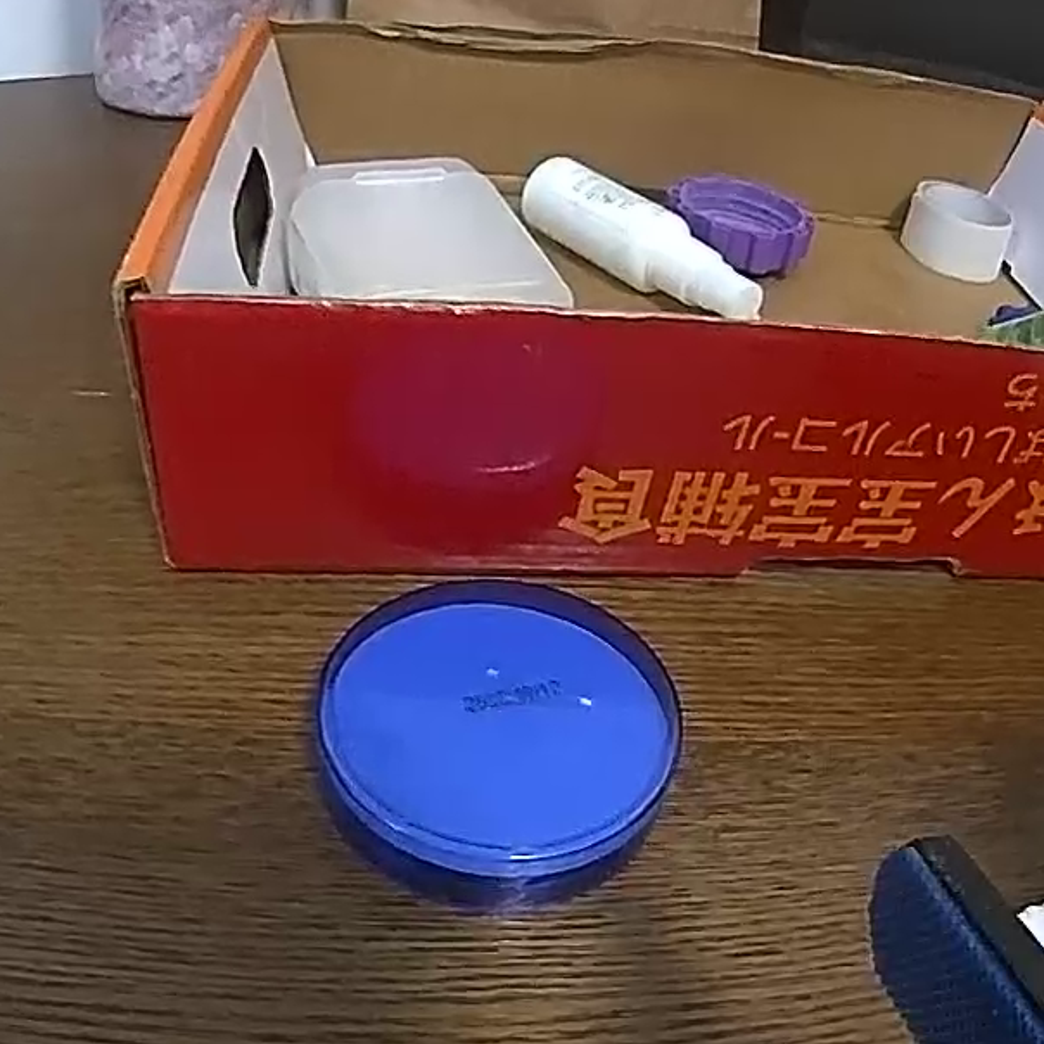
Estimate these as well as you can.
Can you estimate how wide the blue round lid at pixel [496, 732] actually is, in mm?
65mm, roughly.

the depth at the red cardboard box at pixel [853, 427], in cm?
20.7cm or so.

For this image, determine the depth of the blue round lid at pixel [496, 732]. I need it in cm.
Around 18.4cm.

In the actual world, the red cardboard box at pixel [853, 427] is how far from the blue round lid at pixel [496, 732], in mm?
Looks like 97mm.

